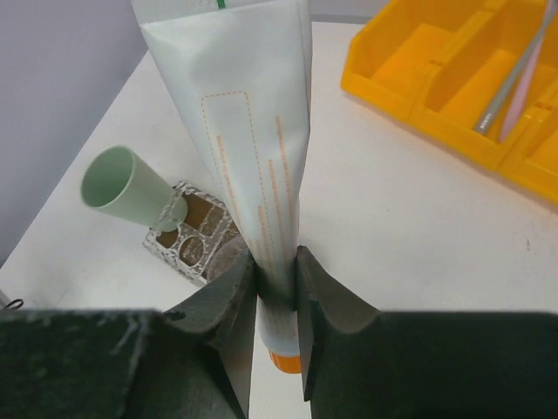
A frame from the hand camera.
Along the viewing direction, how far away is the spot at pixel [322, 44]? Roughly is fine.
582 mm
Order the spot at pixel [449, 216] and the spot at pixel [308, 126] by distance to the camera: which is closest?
The spot at pixel [308, 126]
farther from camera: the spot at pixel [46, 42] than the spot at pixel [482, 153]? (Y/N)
Y
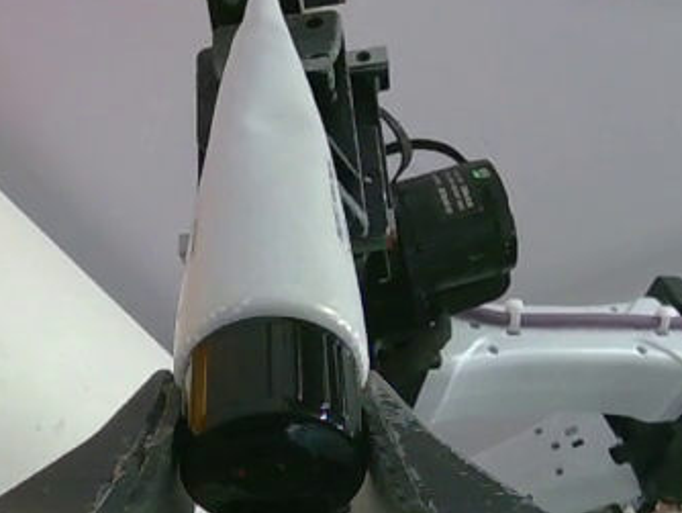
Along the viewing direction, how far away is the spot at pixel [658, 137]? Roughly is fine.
772 mm
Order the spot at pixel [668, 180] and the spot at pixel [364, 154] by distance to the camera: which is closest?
The spot at pixel [364, 154]
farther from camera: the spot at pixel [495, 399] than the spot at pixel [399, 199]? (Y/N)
Y
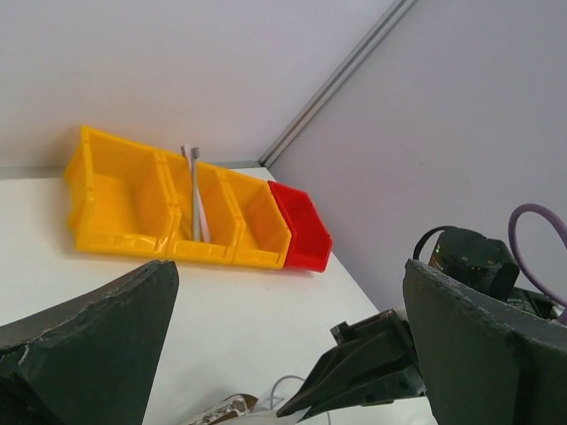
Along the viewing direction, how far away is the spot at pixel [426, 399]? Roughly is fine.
798 mm
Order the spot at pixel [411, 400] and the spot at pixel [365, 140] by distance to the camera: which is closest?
The spot at pixel [411, 400]
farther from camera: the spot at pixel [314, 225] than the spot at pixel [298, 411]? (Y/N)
Y
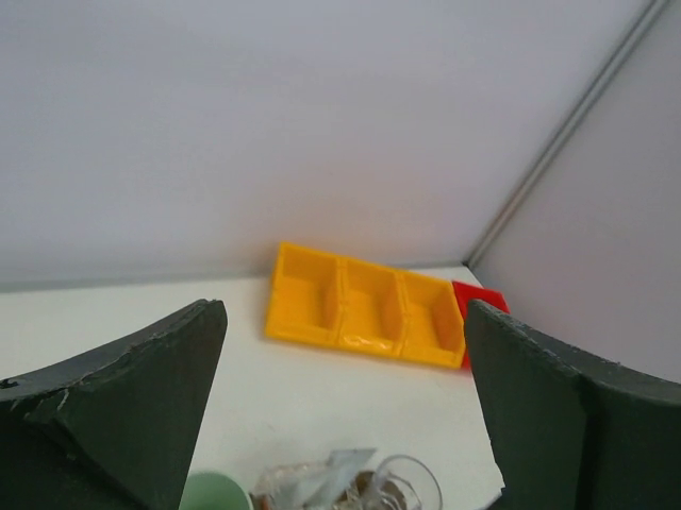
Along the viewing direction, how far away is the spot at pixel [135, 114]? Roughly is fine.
538 mm
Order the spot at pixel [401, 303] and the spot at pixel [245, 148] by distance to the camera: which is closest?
The spot at pixel [245, 148]
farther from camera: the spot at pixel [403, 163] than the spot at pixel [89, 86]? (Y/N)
Y
